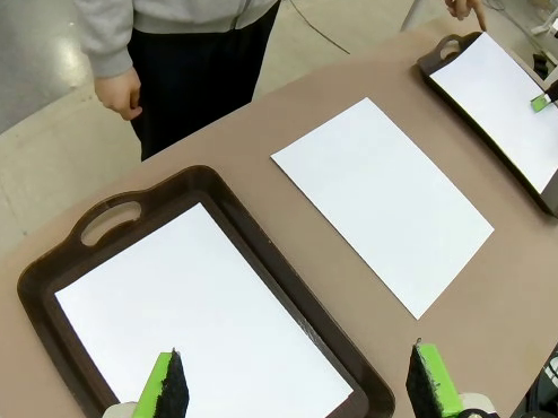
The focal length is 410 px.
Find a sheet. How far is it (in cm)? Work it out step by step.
Position in the image: (383, 194)
Opposite edges: (320, 125), (456, 275)
Apparent span = √((456 - 320)² + (275 - 125)²) = 202 px
Real span ≈ 29.6 cm
Depth = focal length · real span / apparent span = 410 · 29.6 / 202 = 60.1 cm
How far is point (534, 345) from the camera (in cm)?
52.5
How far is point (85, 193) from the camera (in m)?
1.39
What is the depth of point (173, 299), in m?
0.45
